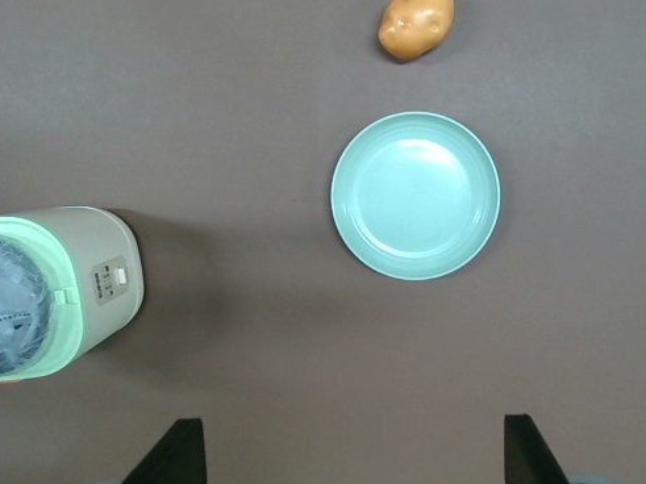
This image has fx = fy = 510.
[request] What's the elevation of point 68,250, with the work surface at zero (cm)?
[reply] 14.6 cm.
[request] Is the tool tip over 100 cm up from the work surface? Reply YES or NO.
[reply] NO.
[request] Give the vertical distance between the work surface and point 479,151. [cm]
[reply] 1.9 cm.
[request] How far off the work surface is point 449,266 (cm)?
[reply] 1.7 cm.
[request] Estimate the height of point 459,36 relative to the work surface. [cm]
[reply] 0.0 cm.
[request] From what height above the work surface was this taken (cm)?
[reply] 61.7 cm.
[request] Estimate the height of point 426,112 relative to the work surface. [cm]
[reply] 1.6 cm.
